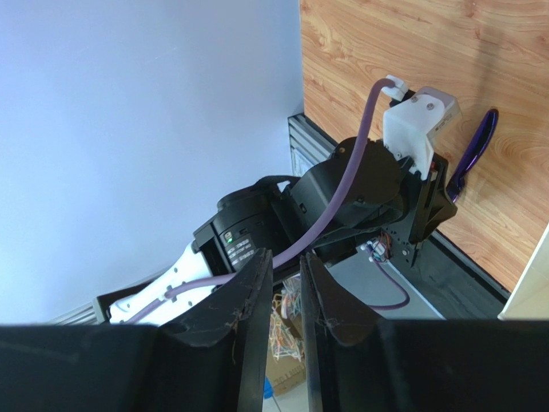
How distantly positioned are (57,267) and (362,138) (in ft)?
2.511

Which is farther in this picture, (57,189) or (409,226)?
(57,189)

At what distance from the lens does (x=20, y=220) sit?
2.258ft

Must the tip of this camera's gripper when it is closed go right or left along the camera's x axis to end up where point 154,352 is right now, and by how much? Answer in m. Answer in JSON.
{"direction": "left", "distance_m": 0.016}

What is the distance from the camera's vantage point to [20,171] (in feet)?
2.073

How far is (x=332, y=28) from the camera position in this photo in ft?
1.780

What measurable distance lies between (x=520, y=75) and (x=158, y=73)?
0.531 m

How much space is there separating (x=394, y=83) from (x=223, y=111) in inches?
18.08

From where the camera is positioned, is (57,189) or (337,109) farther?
(57,189)

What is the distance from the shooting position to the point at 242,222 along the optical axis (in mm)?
299

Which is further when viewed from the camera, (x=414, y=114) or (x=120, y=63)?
(x=120, y=63)

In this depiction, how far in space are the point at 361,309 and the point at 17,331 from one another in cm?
6.3

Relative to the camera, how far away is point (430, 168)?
0.334m

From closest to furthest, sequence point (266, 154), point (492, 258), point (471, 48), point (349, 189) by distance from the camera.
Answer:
point (349, 189), point (471, 48), point (492, 258), point (266, 154)

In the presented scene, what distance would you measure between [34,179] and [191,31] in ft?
1.232

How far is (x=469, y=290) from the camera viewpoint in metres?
0.493

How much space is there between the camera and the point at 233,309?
0.081 meters

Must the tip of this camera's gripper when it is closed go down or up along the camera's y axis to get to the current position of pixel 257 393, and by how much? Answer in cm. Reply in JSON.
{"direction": "down", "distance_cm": 3.5}

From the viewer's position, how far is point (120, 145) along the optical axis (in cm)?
68.4

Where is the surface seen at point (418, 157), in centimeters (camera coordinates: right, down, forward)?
(12.9, -4.3, 32.3)

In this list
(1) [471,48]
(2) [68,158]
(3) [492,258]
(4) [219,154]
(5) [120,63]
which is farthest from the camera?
(4) [219,154]

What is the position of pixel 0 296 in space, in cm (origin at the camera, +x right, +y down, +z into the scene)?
(-56.9, 18.8, 77.5)

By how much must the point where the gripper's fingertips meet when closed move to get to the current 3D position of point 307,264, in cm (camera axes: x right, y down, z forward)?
(0.6, 0.1, -3.5)

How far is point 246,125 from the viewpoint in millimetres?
778

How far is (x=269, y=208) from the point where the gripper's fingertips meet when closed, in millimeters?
160

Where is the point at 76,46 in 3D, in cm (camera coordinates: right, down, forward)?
(-29.4, -23.8, 55.2)

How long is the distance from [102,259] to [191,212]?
8.71 inches
